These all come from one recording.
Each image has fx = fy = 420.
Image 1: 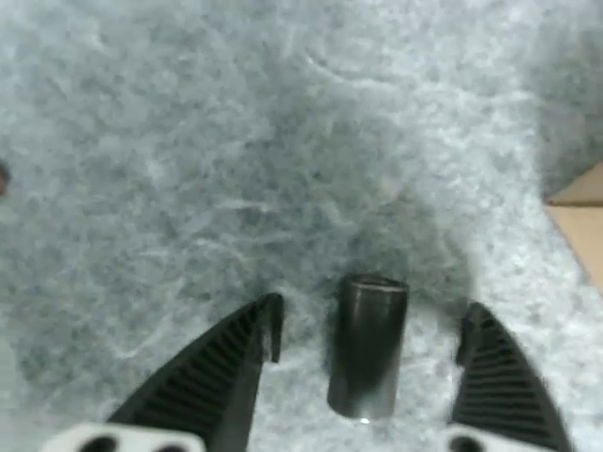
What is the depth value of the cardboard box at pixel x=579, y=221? 4.0 in
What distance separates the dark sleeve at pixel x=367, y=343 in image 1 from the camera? 3.9 in
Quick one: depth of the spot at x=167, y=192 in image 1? 4.1 in
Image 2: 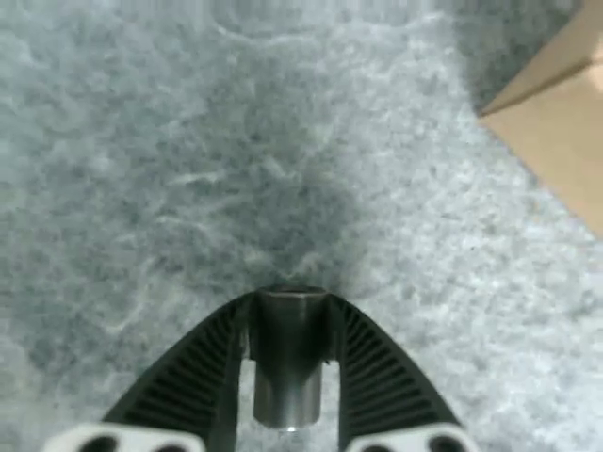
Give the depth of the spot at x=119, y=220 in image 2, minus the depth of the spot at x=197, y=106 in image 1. 0.9 in
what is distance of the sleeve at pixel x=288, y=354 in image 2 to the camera 4.3 in
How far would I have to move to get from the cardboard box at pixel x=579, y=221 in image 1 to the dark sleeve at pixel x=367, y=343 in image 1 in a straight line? 2.3 in
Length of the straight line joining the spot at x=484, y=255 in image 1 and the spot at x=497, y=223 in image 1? 0.3 in
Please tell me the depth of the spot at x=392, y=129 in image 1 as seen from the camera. 4.1 in
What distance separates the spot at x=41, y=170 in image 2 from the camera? 4.9 in
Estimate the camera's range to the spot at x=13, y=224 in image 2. 4.9 in
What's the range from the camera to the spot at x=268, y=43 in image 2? 4.7 in
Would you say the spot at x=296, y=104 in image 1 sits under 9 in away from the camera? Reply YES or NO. YES
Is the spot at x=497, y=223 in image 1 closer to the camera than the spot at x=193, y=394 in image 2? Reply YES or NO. NO
